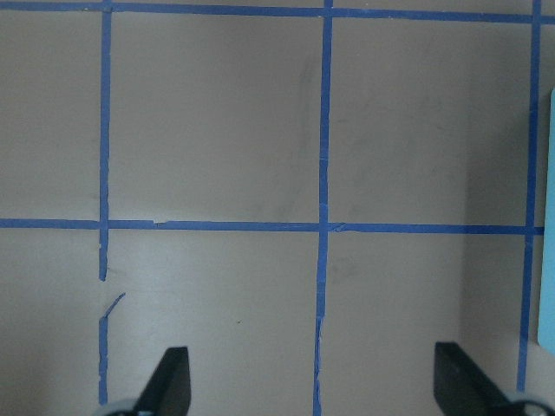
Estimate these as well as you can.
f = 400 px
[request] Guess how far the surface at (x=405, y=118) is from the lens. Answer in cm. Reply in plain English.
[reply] The depth is 45.3 centimetres.
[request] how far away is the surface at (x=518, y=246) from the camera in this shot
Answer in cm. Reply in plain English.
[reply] The depth is 46.2 centimetres.
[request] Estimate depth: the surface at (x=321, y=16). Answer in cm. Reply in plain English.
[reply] Close to 44.6 centimetres.
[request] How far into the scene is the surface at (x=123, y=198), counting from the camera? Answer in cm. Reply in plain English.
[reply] 45.0 centimetres or so.
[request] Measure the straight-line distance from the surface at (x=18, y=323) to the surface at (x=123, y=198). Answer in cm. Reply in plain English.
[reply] I get 18.8 centimetres.
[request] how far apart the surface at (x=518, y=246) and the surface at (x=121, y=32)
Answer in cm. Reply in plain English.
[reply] That's roughly 51.0 centimetres.
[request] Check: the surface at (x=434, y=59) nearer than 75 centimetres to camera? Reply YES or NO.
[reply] YES.
